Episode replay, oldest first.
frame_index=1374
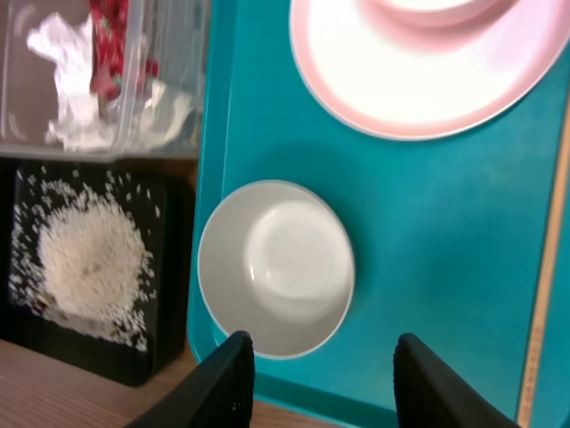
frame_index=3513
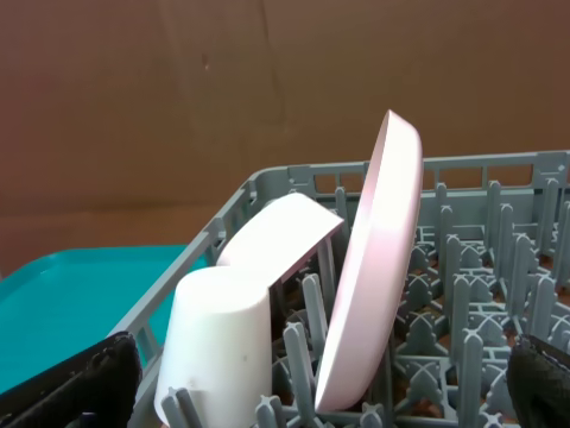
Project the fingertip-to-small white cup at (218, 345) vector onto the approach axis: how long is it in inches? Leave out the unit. 4
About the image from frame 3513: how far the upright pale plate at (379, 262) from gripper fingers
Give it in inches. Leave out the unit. 3
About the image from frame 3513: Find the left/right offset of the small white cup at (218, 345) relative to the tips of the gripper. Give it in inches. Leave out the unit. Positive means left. +2
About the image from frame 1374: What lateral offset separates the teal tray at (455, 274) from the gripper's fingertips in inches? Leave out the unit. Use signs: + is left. -4
